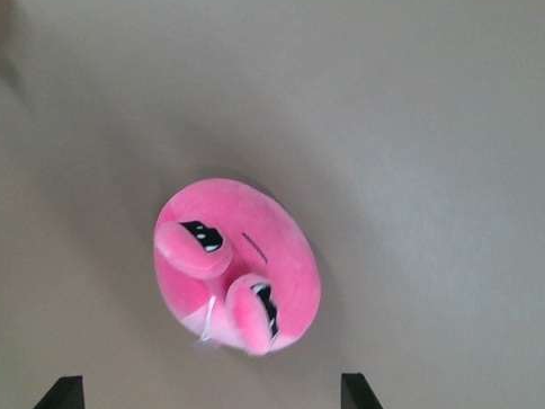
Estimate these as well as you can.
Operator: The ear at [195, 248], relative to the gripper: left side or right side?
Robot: left
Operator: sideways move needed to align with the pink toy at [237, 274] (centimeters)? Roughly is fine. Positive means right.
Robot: +1
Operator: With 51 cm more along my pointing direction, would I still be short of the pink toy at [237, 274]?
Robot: No
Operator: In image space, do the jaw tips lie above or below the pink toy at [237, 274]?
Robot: Below
